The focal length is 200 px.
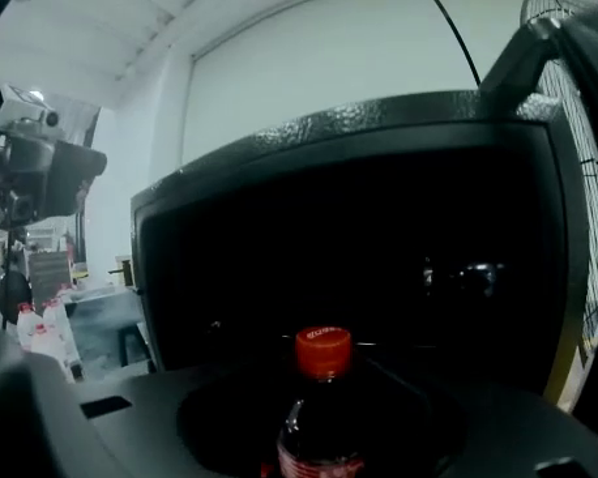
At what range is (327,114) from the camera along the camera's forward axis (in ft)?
0.297

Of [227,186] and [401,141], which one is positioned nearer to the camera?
[401,141]

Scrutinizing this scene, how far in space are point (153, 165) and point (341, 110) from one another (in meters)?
1.370

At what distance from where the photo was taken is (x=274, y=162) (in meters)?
0.103

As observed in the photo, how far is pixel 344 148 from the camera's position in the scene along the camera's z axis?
0.281 ft

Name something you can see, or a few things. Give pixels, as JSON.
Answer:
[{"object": "cola bottle", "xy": [320, 469]}]

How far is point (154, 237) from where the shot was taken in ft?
0.622

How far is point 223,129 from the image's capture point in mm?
1014

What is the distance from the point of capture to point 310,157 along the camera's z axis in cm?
9.4

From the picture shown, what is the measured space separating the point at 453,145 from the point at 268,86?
1133mm

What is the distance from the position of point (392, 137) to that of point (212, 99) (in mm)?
1421

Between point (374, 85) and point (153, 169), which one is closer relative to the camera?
point (374, 85)

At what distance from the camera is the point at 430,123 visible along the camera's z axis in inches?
2.66

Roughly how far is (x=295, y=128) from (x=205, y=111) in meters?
1.374

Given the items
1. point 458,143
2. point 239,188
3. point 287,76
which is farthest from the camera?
point 287,76

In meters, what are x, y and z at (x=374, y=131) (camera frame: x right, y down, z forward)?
(0.033, -0.049, 0.079)

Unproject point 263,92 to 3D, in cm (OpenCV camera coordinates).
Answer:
(-20.3, -75.9, 90.1)

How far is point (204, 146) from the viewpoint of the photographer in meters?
1.086
